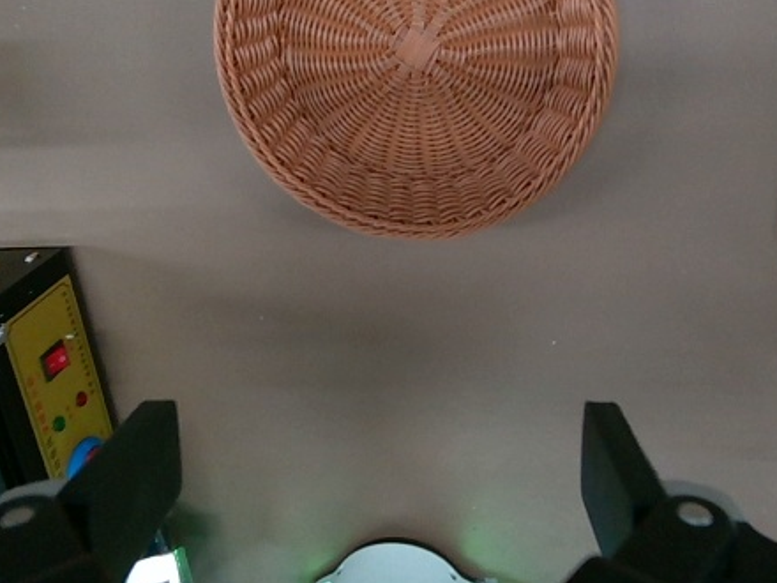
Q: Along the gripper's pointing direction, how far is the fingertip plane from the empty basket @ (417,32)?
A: 397 mm
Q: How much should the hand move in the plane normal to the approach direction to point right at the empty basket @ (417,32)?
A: 1 mm left, 114 mm up
